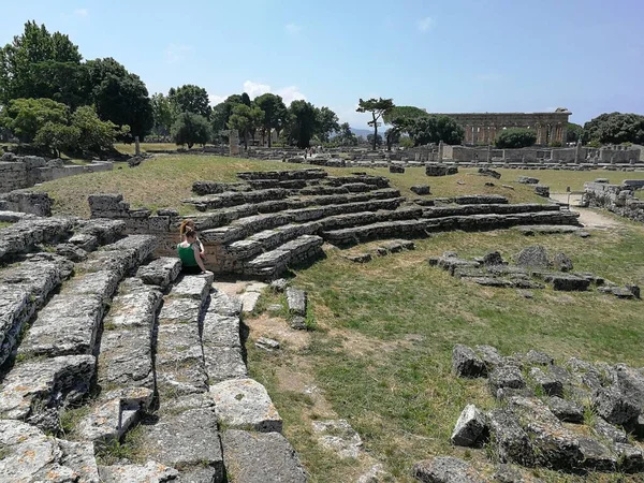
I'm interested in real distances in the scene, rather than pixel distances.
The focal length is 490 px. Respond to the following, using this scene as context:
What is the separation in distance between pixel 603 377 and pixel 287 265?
7.47 m

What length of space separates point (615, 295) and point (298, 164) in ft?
50.0

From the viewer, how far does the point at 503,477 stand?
504cm

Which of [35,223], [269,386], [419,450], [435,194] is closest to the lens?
[419,450]

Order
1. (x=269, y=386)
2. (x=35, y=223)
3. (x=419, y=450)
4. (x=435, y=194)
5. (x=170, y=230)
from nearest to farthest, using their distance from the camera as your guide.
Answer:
(x=419, y=450), (x=269, y=386), (x=35, y=223), (x=170, y=230), (x=435, y=194)

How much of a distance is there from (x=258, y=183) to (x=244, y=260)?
661 cm

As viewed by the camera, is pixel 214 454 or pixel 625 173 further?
pixel 625 173

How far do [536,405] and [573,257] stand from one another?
38.2 ft

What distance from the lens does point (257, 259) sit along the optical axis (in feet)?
39.5

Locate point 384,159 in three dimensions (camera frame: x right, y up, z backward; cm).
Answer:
(716, 937, -5644)

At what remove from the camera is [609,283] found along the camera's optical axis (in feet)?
42.6

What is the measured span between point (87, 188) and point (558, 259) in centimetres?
1445

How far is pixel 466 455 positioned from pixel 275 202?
38.8ft

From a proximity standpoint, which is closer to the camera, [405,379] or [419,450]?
[419,450]

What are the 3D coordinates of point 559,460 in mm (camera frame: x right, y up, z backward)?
(2555, -2359, -5316)

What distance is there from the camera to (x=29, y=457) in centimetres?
339

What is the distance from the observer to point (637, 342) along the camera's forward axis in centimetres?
952

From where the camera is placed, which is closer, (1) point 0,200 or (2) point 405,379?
(2) point 405,379

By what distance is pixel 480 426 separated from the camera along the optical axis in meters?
5.80

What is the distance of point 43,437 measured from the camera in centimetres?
367

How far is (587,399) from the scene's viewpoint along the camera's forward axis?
675cm

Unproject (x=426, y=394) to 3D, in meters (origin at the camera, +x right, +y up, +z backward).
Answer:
(1.49, -2.18, -7.04)

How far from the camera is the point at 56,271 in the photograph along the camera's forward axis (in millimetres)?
7254
